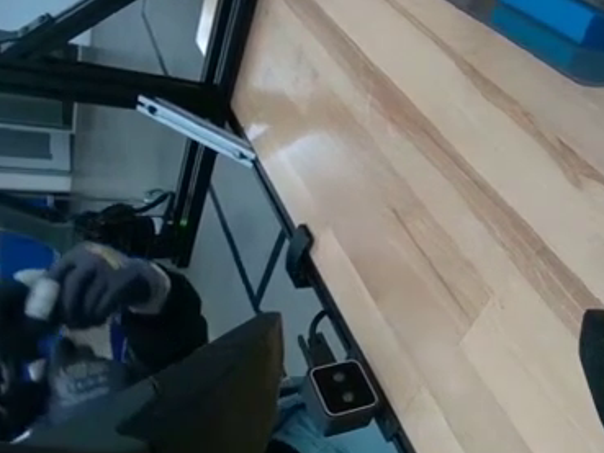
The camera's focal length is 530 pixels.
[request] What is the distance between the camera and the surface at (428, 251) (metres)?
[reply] The distance between the lens and the surface at (428, 251) is 0.352 metres.
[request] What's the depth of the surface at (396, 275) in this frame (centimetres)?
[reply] In this image, the depth of the surface at (396, 275) is roughly 38.4 centimetres.
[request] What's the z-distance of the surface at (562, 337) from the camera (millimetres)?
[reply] From the lens, the surface at (562, 337) is about 258 millimetres away.
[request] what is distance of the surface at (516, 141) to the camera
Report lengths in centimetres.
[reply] Relative to the camera, the surface at (516, 141) sits at a depth of 28.6 centimetres.
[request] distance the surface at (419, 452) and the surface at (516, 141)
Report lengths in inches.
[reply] The surface at (516, 141) lies at a distance from the surface at (419, 452) of about 8.7 inches.
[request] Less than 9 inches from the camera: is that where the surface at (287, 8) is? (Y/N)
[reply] N
